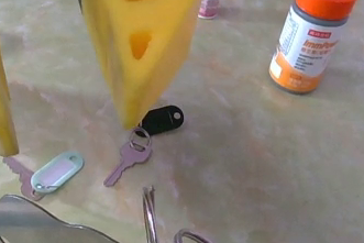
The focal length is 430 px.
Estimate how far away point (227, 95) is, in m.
0.431
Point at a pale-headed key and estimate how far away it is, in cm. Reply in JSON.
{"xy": [52, 171], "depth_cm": 34.2}
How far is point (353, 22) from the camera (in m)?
0.552
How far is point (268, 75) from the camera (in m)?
0.459
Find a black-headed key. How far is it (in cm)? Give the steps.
Location: (160, 120)
Edges: (141, 125), (183, 114)
Span in the image = √((183 - 141)² + (125 - 114)²) = 43 px
Actual span ≈ 4.1 cm
Depth = focal length · actual span / span in the image = 430 · 4.1 / 43 = 41.0 cm
